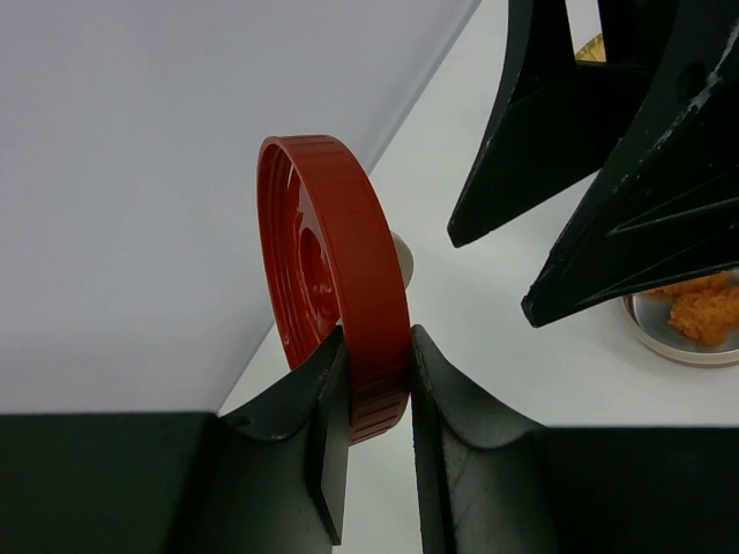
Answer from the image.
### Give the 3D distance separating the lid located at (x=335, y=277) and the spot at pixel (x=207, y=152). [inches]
Just about 18.3 in.

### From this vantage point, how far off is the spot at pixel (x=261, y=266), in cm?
63.8 cm from the camera.

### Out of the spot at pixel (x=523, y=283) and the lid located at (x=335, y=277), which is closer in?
The lid located at (x=335, y=277) is in front.

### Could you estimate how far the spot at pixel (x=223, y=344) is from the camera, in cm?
The spot at pixel (x=223, y=344) sits about 65.7 cm away.

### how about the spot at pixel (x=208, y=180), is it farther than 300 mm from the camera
yes

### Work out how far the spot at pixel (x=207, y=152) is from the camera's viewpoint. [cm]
It's about 52.1 cm away.

